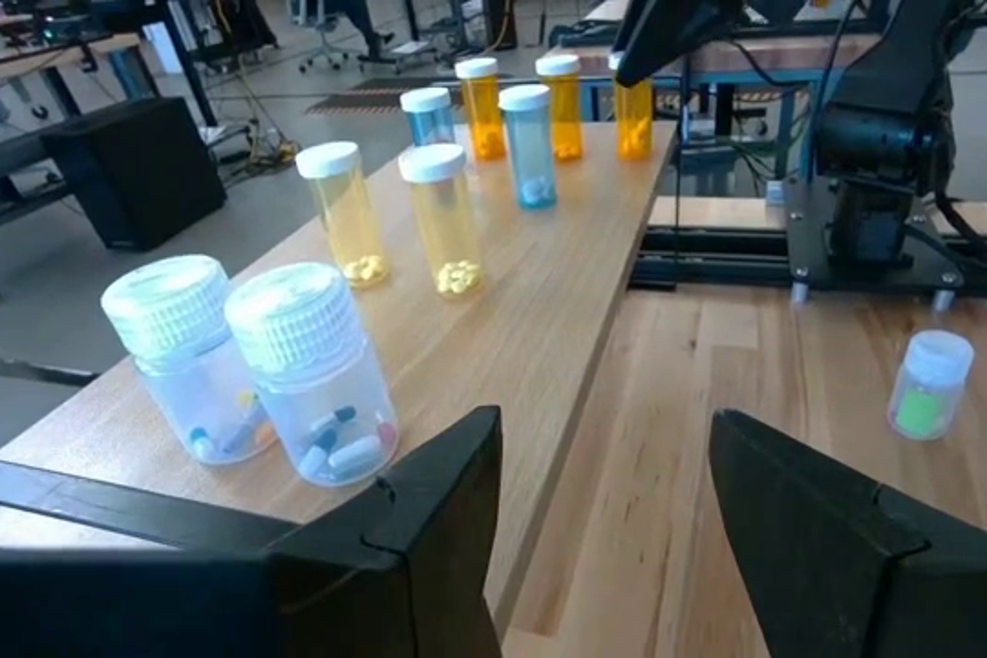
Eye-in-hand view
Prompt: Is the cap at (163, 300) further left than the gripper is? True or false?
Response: True

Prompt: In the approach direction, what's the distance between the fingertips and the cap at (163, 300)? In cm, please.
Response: 5.9

